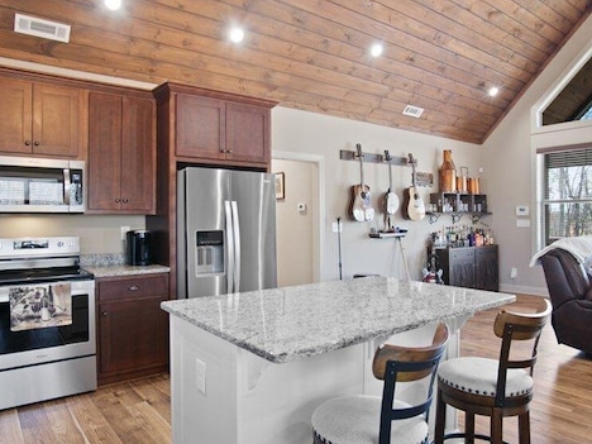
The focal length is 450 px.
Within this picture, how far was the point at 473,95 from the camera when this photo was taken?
6658 millimetres

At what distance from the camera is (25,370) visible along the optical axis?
10.0 feet

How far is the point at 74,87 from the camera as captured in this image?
345cm

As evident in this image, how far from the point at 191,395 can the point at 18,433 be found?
1539 mm

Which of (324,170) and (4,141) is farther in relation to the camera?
(324,170)

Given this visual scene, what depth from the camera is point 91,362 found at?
10.9 ft

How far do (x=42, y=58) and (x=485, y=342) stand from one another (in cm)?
484

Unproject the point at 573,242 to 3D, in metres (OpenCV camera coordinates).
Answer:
(2.64, 0.19, 4.35)

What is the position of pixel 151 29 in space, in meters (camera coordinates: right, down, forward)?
(-1.21, -1.61, 3.69)

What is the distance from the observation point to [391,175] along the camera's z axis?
6.45m

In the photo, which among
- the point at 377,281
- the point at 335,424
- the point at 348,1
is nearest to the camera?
the point at 335,424

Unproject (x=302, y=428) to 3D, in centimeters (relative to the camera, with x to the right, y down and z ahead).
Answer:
(3, 87, 190)

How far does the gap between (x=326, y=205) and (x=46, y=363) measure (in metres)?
3.56

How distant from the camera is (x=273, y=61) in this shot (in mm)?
4498

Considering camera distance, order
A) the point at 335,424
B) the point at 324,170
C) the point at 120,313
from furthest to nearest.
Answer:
the point at 324,170, the point at 120,313, the point at 335,424

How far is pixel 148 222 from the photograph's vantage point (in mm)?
4092

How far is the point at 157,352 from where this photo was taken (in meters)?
3.65

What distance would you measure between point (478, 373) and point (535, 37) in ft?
19.1

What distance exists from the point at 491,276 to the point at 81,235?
20.6ft

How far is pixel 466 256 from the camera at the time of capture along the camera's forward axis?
6.94 metres

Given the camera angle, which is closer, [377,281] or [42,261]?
[377,281]

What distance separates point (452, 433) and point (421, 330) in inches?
28.4

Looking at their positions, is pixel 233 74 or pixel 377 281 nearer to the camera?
pixel 377 281
